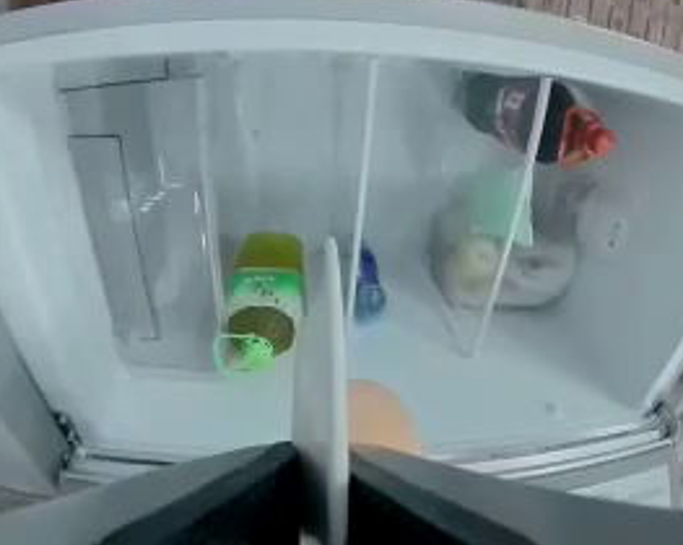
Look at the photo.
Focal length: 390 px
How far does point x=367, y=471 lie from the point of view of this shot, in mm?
89 millimeters
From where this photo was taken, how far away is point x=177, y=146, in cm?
35.4 centimeters
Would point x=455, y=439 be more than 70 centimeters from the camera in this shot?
no
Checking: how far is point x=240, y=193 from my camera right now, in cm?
69.9 centimeters
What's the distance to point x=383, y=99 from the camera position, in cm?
64.3 centimeters
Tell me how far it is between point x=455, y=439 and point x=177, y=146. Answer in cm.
46.8 centimeters
